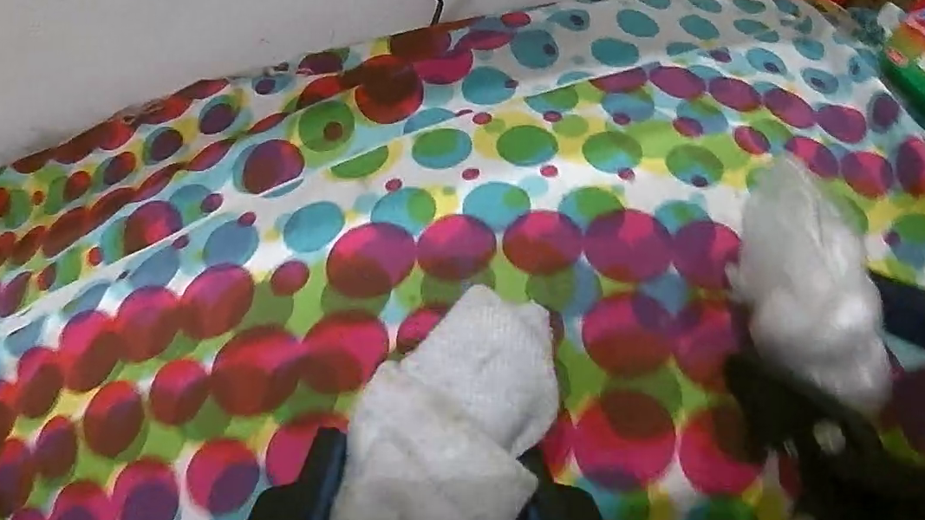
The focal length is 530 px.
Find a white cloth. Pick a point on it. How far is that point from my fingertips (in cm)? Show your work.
Where the fingertips would meet: pixel (422, 436), depth ≈ 13.1 cm
White cloth: pixel (434, 485), depth ≈ 8.6 cm
Forward = object depth − fingertip depth = 8.6 − 13.1 = -4.5 cm
Right of the fingertips ≈ 0.2 cm
Down from the fingertips ≈ -0.3 cm
Straight-line distance = √(forward² + right² + down²) = √((-4.5)² + 0.2² + (-0.3)²) = 4.5 cm
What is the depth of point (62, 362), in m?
0.179
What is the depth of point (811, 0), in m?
0.256
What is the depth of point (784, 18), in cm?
24.1
